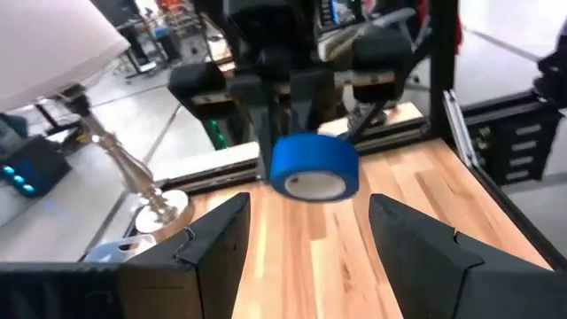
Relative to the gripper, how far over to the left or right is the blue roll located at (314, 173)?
0.3 in to the right
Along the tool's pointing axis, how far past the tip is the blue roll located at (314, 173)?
2.6 in
